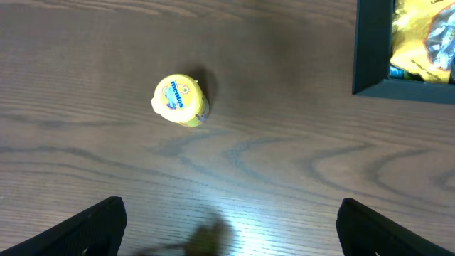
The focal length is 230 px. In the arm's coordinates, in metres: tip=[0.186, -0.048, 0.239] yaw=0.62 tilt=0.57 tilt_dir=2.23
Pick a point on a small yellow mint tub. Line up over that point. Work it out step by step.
Small yellow mint tub: at (179, 100)
Spot straight below the gripper: (232, 170)
Error right in the image: about -0.060 m
Error up in the image: about 0.082 m
Image right, in the arm's axes = (cos(yaw), sin(yaw)) = (cos(0.62), sin(0.62)) = (0.814, 0.581)
Image up, in the arm's axes = (-sin(yaw), cos(yaw)) = (-0.581, 0.814)
Move = error right * image right + error up * image up = -0.060 * (0.814, 0.581) + 0.082 * (-0.581, 0.814) = (-0.096, 0.032) m
Goal = tip + move = (0.186, -0.048) + (-0.096, 0.032) = (0.090, -0.016) m
Length of the move = sqrt((-0.096)^2 + 0.032^2) = 0.101 m
Lined up before the move (within 0.02 m)? 0.101 >= 0.02, so no
